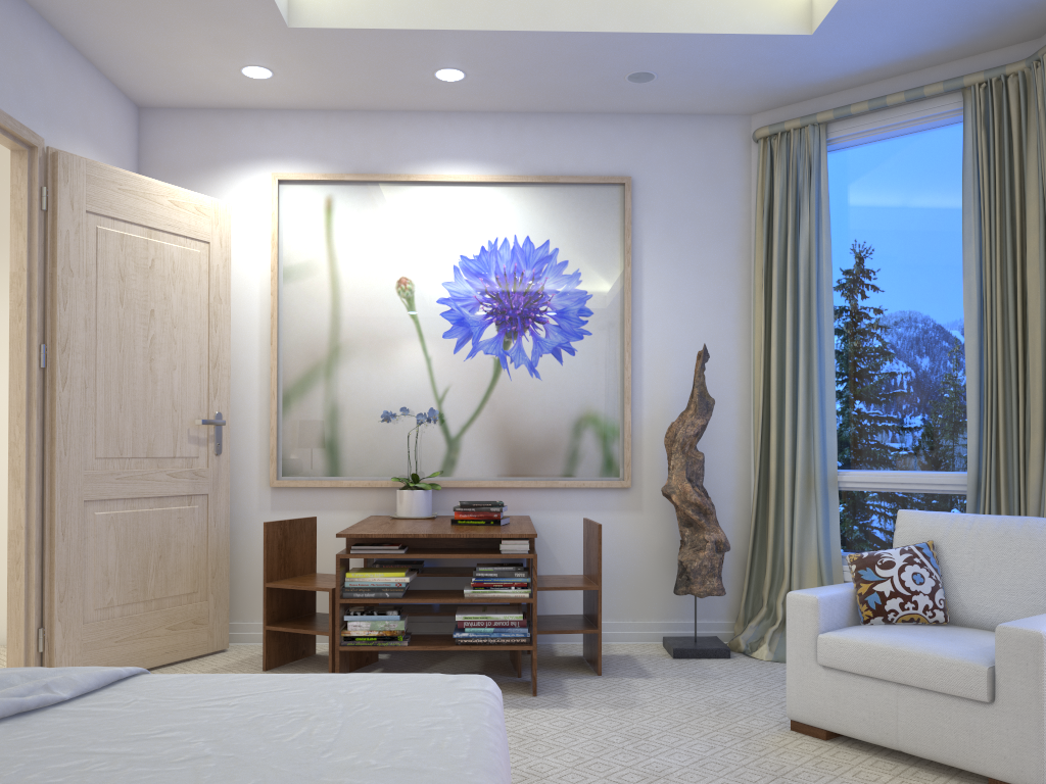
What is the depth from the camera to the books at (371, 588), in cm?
341.2
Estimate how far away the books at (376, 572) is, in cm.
342.1
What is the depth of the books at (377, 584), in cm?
341.8
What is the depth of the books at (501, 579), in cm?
343.8
